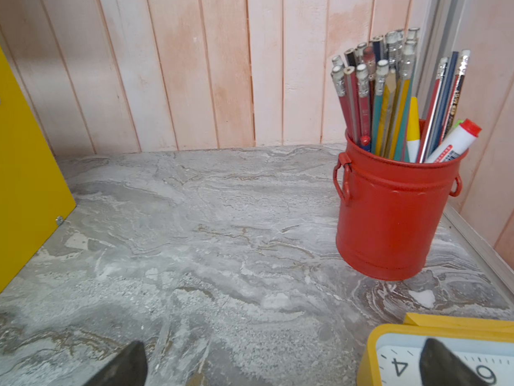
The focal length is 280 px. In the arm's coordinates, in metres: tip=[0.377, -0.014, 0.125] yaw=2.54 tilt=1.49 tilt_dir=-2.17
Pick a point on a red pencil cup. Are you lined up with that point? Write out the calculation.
Red pencil cup: pixel (390, 218)
Spot straight below the gripper: below the picture
Gap right in the picture ≈ 0.084 m
Gap up in the picture ≈ 0.135 m
Picture right, in the arm's axes = (cos(yaw), sin(yaw)) = (cos(2.54), sin(2.54)) = (-0.824, 0.566)
Picture up, in the arm's axes = (-sin(yaw), cos(yaw)) = (-0.566, -0.824)
Move = gap right × picture right + gap up × picture up = 0.084 × (-0.824, 0.566) + 0.135 × (-0.566, -0.824) = (-0.146, -0.064) m
New position = tip + move = (0.377, -0.014) + (-0.146, -0.064) = (0.231, -0.078) m
Length of the move = √((-0.146)² + (-0.064)²) = 0.159 m
Lined up (within 0.02 m)? 0.159 ≥ 0.02, so no
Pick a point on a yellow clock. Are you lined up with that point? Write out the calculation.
Yellow clock: pixel (508, 383)
Spot straight below the gripper: below the picture
Gap right in the picture ≈ 0.130 m
Gap up in the picture ≈ 0.036 m
Picture right, in the arm's axes = (cos(yaw), sin(yaw)) = (cos(2.54), sin(2.54)) = (-0.824, 0.566)
Picture up, in the arm's axes = (-sin(yaw), cos(yaw)) = (-0.566, -0.824)
Move = gap right × picture right + gap up × picture up = 0.130 × (-0.824, 0.566) + 0.036 × (-0.566, -0.824) = (-0.127, 0.044) m
New position = tip + move = (0.377, -0.014) + (-0.127, 0.044) = (0.250, 0.030) m
Length of the move = √((-0.127)² + 0.044²) = 0.134 m
Lined up (within 0.02 m)? 0.134 ≥ 0.02, so no
